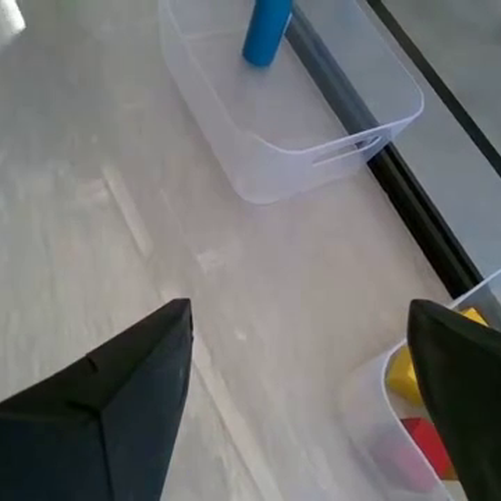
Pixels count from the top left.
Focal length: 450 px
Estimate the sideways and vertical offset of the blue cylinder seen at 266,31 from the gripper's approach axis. It's 0.1 in left and 3.7 in up in the gripper's frame.
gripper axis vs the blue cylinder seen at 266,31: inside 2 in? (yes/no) no
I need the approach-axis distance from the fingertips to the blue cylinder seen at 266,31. The blue cylinder seen at 266,31 is 12.7 in ahead.
